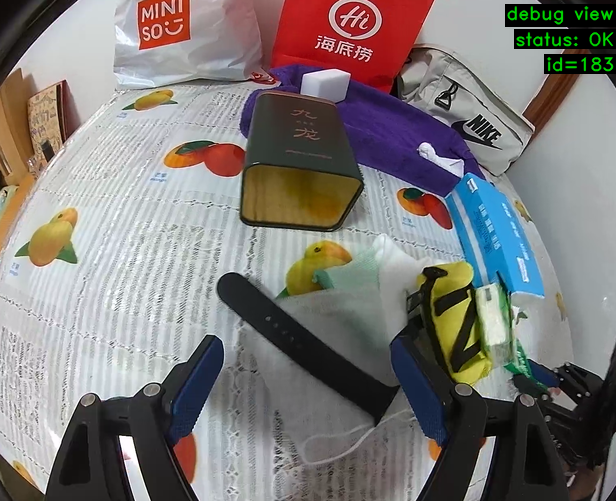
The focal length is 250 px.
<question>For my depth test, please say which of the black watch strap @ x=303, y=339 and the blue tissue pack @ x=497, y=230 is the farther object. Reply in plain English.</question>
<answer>That's the blue tissue pack.</answer>
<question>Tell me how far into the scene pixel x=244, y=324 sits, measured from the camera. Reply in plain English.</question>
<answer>About 0.147 meters.</answer>
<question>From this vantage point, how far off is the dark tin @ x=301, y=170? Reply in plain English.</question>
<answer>About 0.147 meters from the camera.</answer>
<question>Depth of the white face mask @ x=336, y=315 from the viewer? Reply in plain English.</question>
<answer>I'd estimate 0.160 meters.</answer>
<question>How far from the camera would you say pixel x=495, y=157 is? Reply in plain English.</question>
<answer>The camera is 0.409 meters from pixel x=495, y=157.</answer>
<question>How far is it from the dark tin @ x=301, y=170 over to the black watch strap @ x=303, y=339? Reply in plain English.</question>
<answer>Around 0.103 meters, point to point.</answer>
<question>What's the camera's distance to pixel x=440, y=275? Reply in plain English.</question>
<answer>I'd say 0.151 meters.</answer>
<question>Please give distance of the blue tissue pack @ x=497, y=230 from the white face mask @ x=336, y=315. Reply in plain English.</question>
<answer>About 0.193 meters.</answer>
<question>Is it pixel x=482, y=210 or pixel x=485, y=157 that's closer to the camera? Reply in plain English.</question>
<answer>It's pixel x=482, y=210.</answer>
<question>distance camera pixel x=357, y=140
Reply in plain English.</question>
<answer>Approximately 0.250 meters.</answer>
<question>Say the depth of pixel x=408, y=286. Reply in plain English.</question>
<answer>Looks like 0.187 meters.</answer>
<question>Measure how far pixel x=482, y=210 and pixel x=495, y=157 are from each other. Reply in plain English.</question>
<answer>Close to 0.340 meters.</answer>
